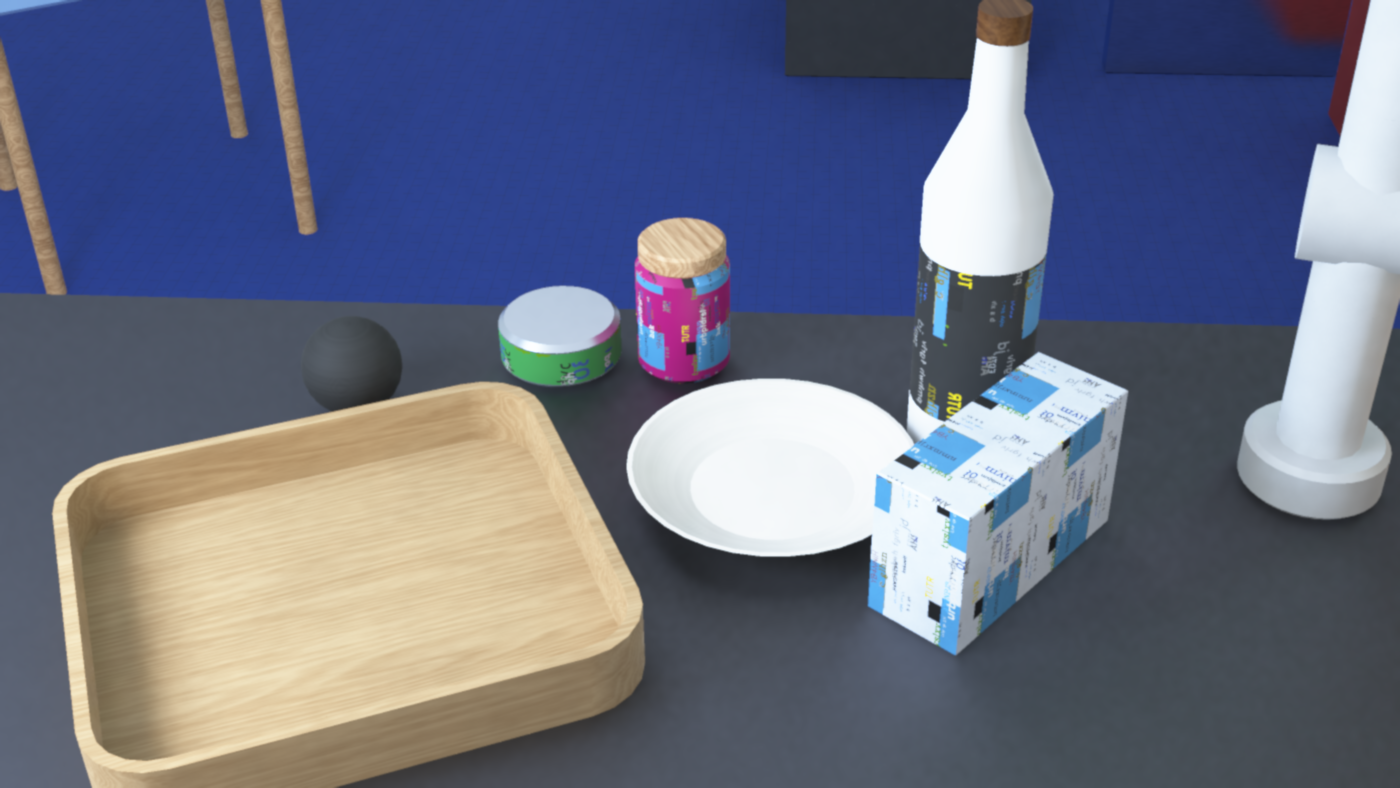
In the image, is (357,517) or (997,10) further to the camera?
(357,517)

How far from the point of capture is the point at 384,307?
127.1 cm

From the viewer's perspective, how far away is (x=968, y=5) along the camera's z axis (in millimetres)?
2992

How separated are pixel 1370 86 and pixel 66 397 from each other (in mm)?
855

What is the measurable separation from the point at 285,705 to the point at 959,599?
0.372 m

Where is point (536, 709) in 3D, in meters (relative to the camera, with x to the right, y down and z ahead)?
(-0.087, 0.167, 0.908)

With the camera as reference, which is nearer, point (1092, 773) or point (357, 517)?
point (1092, 773)

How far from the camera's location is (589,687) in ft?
2.995

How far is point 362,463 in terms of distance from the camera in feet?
3.631

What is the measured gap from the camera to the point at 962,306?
40.32 inches

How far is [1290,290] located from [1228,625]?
1617 mm

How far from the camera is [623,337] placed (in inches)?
48.57

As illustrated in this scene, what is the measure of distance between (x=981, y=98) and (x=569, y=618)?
1.243 feet

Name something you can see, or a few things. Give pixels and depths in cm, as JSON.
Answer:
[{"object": "ball", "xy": [351, 363], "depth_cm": 111.5}, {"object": "jar", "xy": [683, 300], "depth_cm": 113.9}]

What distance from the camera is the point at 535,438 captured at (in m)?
1.096

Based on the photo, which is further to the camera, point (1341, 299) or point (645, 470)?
point (645, 470)

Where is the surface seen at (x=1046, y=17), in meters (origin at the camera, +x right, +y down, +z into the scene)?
(0.668, -0.726, 3.303)

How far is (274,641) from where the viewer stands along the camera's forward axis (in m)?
0.972
